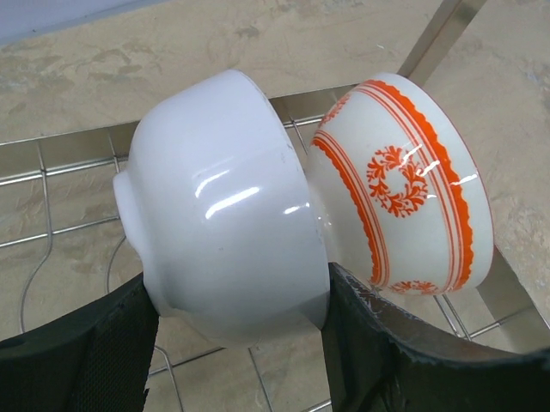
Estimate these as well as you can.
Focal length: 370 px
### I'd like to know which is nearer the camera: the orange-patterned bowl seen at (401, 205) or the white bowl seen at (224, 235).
The white bowl is nearer the lens.

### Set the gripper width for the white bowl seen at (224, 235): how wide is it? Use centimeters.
5.6 cm wide.

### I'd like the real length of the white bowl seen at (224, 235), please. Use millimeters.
It comes to about 84 mm.

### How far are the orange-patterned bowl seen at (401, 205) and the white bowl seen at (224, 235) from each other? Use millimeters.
About 72 mm, straight-line.

